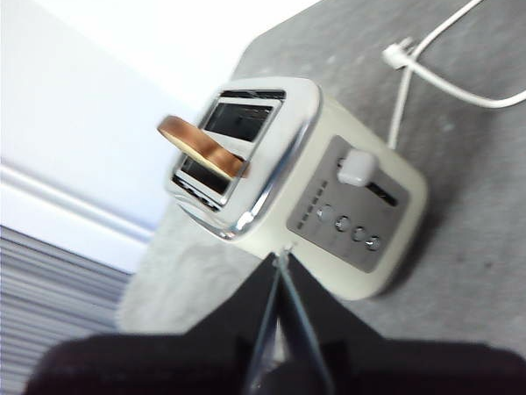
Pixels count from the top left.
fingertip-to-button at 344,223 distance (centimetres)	19.8
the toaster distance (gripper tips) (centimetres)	17.7
